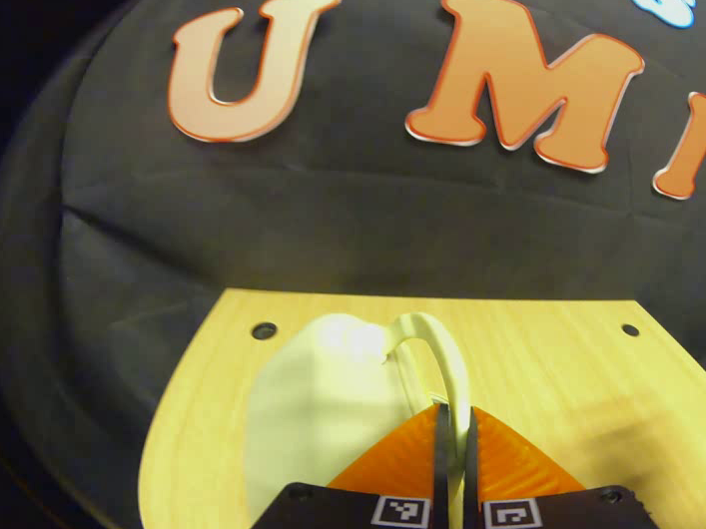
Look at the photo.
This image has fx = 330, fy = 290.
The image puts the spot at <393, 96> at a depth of 456 mm.
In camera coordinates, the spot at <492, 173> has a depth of 495 mm.
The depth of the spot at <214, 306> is 769 mm.
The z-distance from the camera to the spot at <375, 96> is 457 mm.
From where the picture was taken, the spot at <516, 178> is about 494 mm away.
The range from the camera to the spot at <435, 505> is 63 mm.
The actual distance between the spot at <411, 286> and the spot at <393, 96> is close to 442 mm.
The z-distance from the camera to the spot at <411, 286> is 687 mm.
